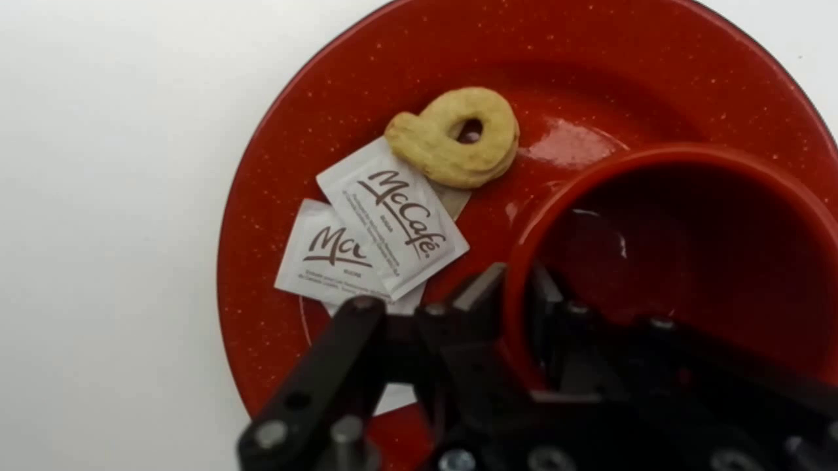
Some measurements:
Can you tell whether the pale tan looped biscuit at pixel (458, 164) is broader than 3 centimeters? yes
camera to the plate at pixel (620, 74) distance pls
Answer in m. Looks like 0.198 meters.
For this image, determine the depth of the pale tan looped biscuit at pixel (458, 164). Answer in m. 0.200 meters or so.
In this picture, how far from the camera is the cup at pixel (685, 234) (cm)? That's 20.0 centimeters.
